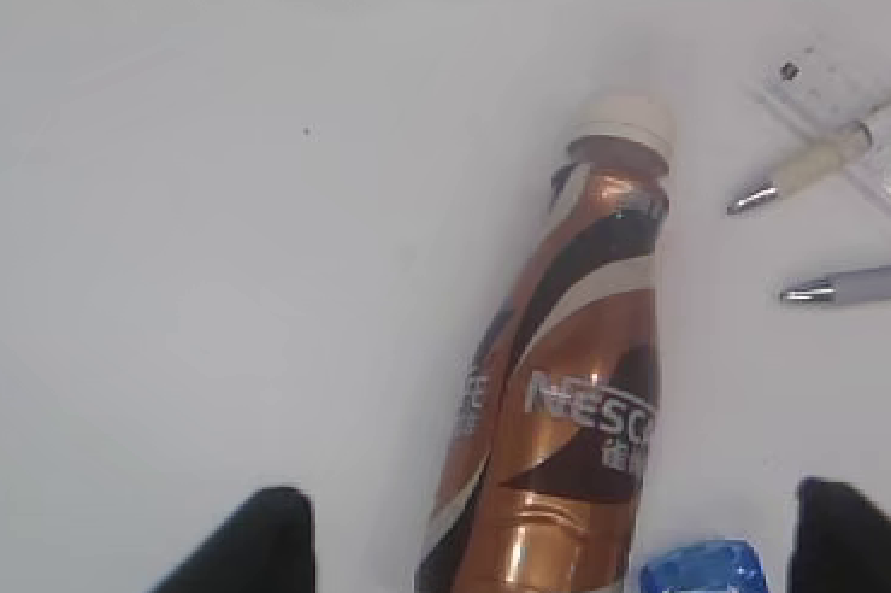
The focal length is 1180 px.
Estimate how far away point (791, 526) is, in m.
0.381
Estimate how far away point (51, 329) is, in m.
0.369
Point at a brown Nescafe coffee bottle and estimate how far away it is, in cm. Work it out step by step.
Location: (535, 512)
Endpoints: (482, 341), (657, 385)
Size in the image = √((657 - 482)² + (385 - 341)²) = 180 px
True size ≈ 5.2 cm
Depth = focal length × true size / size in the image = 1180 × 5.2 / 180 = 34.1 cm
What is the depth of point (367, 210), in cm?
38.9
